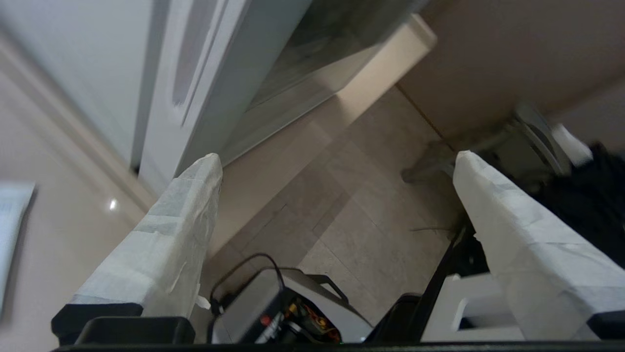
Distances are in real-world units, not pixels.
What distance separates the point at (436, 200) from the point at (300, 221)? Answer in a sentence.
The distance of the point at (436, 200) from the point at (300, 221) is about 101.2 cm.
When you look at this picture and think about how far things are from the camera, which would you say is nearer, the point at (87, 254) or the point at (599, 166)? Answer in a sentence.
In the depth comparison of the point at (87, 254) and the point at (599, 166), the closer one is the point at (87, 254).
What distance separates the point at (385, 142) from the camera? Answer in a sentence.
In this image, the depth of the point at (385, 142) is roughly 191.9 cm.
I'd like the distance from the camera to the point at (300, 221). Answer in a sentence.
From the lens, the point at (300, 221) is about 143.2 cm away.
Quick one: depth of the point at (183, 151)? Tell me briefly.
The point at (183, 151) is at a depth of 25.2 cm.
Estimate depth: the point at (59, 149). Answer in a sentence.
The range from the camera to the point at (59, 149) is 31.4 cm.
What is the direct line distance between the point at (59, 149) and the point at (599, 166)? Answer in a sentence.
The distance of the point at (59, 149) from the point at (599, 166) is about 74.9 cm.
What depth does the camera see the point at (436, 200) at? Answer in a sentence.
Along the camera's viewing axis, the point at (436, 200) is 200.3 cm out.
